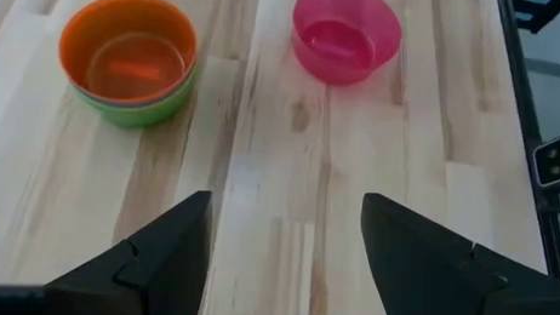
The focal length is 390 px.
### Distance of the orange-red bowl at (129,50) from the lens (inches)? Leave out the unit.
14.9

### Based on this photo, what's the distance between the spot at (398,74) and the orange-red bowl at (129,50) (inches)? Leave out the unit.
11.7

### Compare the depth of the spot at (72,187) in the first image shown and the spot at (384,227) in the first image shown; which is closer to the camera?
spot at (384,227) in the first image shown

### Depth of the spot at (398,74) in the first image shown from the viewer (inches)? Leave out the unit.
18.1

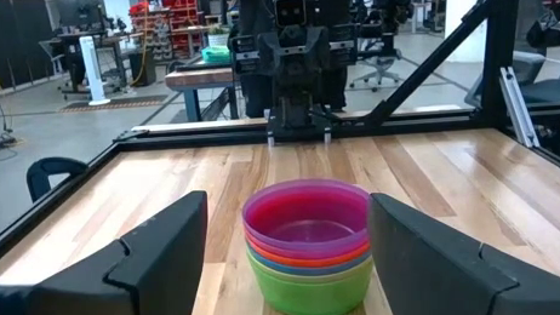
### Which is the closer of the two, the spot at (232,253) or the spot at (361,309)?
spot at (361,309)

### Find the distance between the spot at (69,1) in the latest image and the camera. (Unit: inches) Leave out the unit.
188.1

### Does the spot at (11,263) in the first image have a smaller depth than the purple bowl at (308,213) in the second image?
yes

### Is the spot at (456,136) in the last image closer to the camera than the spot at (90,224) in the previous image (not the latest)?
no

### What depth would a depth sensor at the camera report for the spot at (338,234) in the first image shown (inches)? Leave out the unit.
14.6

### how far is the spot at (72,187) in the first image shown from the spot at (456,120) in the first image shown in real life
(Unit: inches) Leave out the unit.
15.9

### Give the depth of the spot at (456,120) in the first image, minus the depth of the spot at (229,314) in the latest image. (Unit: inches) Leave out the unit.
3.9

